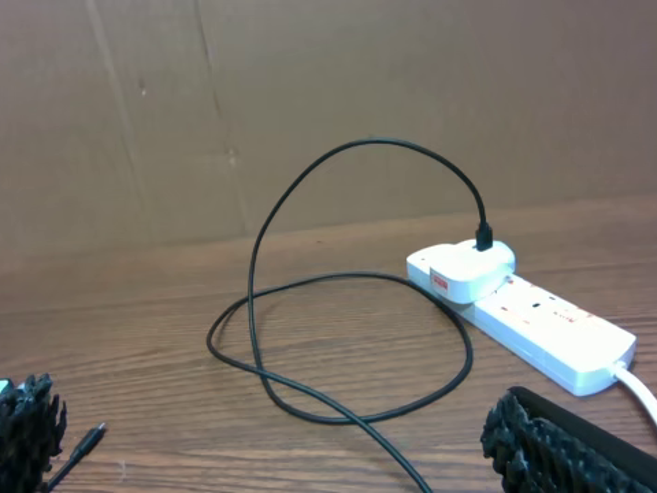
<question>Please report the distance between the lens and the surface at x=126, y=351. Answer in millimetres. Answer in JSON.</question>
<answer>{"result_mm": 431}</answer>
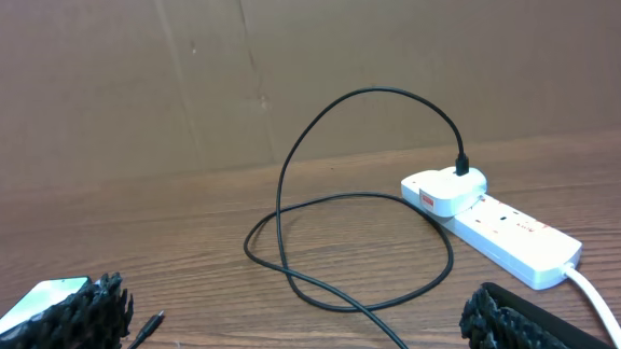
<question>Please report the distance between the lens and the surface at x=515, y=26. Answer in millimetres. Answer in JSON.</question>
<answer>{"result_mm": 524}</answer>
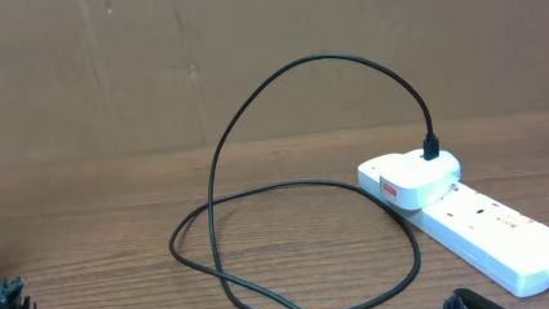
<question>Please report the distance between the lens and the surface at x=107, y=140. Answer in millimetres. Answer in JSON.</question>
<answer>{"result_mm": 672}</answer>
